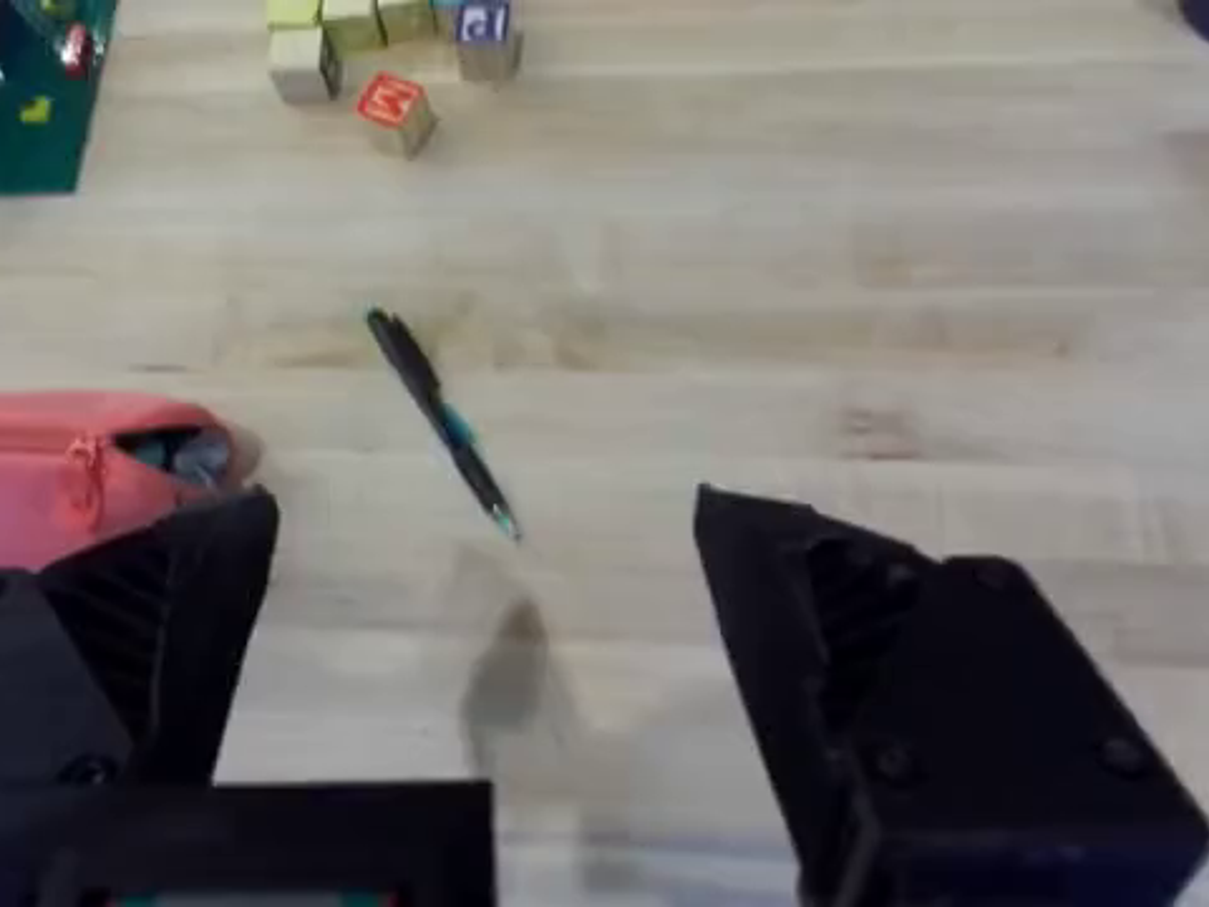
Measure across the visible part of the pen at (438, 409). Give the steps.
True size ~ 14.3 cm
Edges: (374, 308), (520, 537)
Size in the image = sqrt((520 - 374)**2 + (537 - 308)**2) = 272 px
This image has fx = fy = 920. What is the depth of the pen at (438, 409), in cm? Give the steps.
Distance from the camera = focal length * true size / size in the image = 920 * 14.3 / 272 = 48.4 cm
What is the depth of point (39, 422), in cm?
39.9
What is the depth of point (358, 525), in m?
0.46
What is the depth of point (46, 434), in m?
0.40
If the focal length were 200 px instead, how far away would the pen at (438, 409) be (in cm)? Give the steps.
Distance from the camera = focal length * true size / size in the image = 200 * 14.3 / 272 = 10.5 cm
